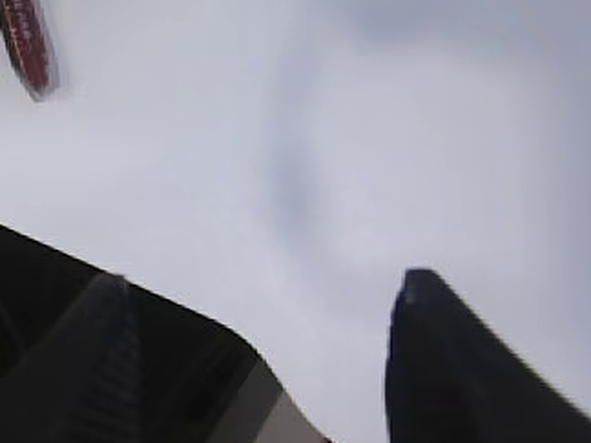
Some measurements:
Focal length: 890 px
Q: Guess how far the spot at pixel (168, 256) is from the lens. (in cm) A rough figure will do. Don't use digits.
A: Thirty-six centimetres.
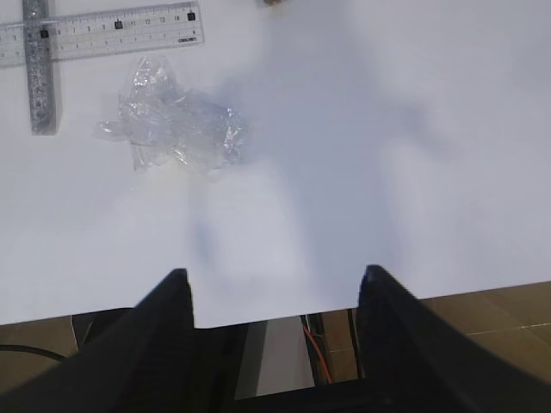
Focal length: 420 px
Q: Guess how far the spot at pixel (447, 263) is from the lens. (in cm) A rough figure will do. Don't use digits.
A: Thirty centimetres.
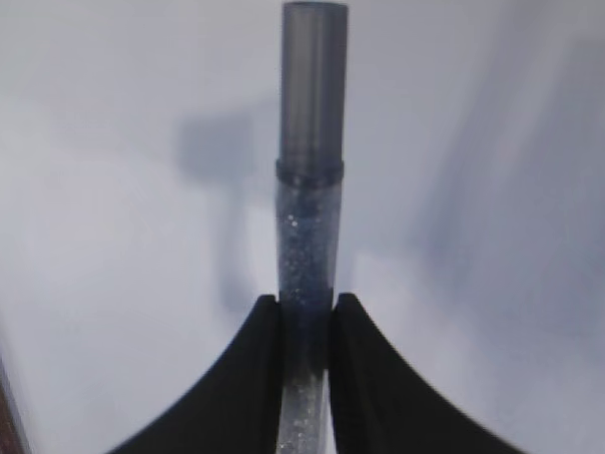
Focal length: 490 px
Q: Guess how far the spot at pixel (18, 14) is from the lens. (in cm) A rough figure will do. Don't use digits.
A: Eighteen centimetres.
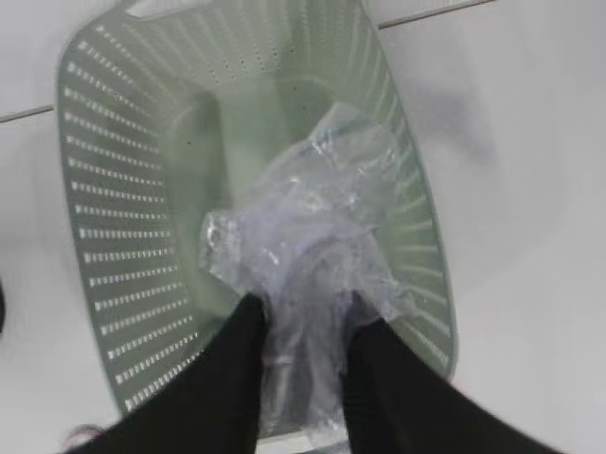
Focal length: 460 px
Q: Guess how far the spot at pixel (530, 331) is from the lens. (in cm) A rough figure will do. Don't use digits.
A: Twenty-seven centimetres.
